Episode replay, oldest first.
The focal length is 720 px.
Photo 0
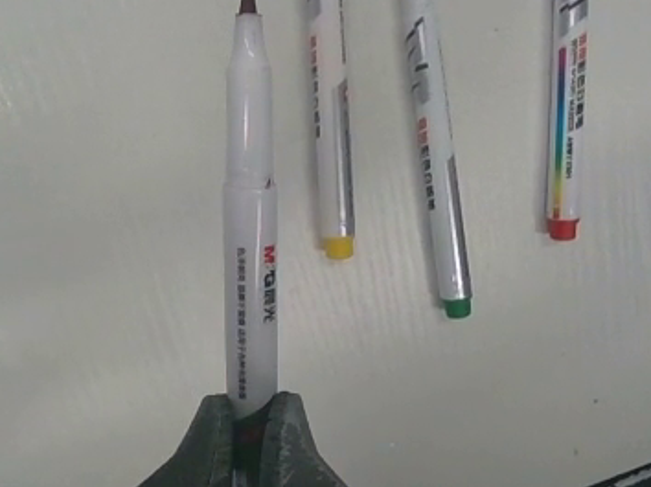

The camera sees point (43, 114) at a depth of 20.0 centimeters.
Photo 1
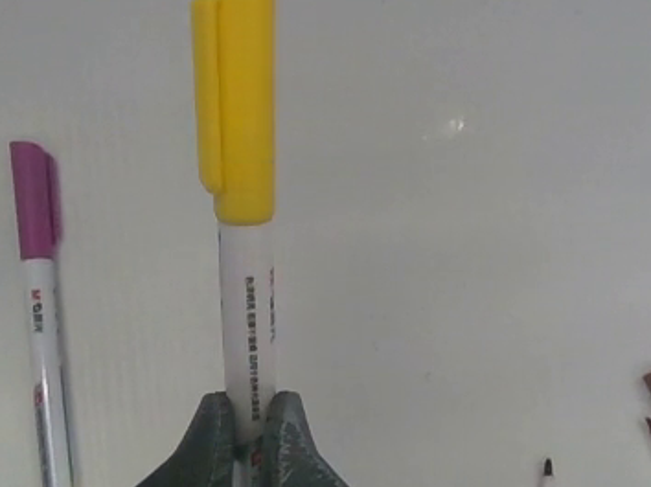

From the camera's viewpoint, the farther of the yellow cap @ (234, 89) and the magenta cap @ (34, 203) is the magenta cap.
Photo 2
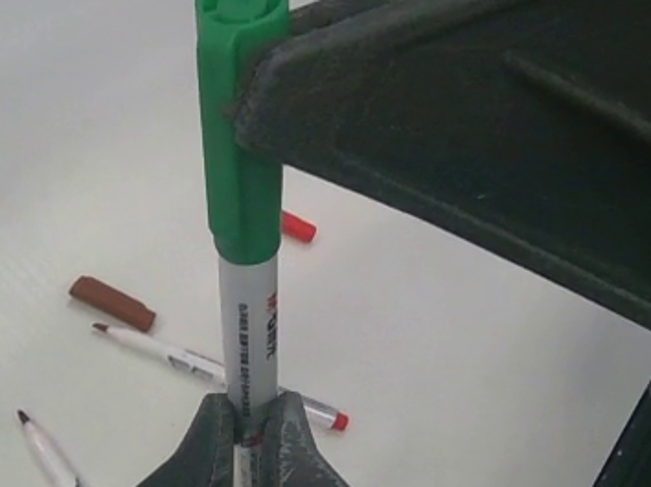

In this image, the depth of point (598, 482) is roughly 42.1 centimeters.
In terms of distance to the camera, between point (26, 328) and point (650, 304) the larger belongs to point (26, 328).
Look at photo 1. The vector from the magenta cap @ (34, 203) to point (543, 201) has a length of 20.7 centimeters.
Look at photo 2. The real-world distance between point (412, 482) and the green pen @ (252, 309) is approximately 27.3 centimeters.
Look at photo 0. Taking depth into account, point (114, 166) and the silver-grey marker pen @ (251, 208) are 10.1 centimeters apart.
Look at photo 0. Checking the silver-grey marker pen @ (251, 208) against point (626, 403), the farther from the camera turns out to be point (626, 403).
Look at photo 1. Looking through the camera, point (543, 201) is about 31.5 centimeters away.
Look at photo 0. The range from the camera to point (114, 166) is 20.8 centimeters.
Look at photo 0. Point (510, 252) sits 25.3 centimeters from the camera.
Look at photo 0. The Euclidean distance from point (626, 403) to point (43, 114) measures 23.7 centimeters.
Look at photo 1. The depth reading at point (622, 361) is 31.5 centimeters.
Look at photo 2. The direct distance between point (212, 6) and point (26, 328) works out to 26.3 centimeters.
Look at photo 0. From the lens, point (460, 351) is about 25.6 centimeters away.
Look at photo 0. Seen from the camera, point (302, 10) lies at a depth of 21.4 centimeters.
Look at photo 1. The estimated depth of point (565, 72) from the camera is 32.8 centimeters.
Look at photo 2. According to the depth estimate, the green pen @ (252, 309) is 12.8 centimeters from the camera.
